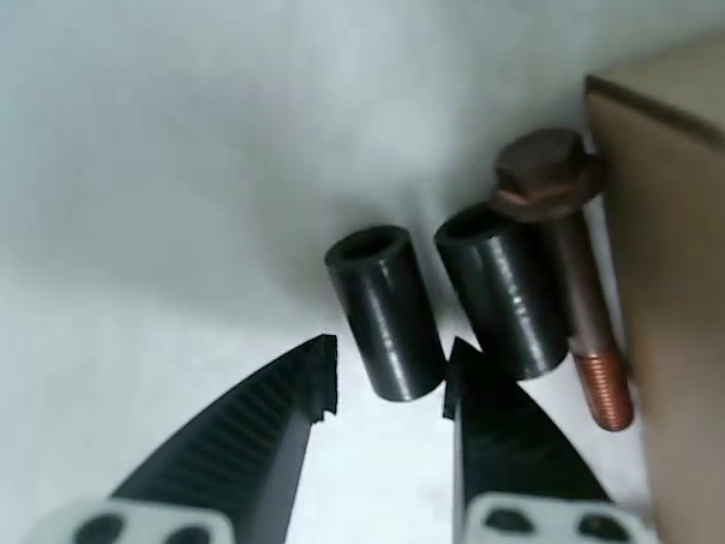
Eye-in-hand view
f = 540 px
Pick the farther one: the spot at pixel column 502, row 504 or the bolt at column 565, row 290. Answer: The bolt at column 565, row 290.
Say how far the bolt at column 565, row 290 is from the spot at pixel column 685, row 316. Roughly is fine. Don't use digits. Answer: Twenty-four millimetres.
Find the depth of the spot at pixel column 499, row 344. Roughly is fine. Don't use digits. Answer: One hundred sixteen millimetres.
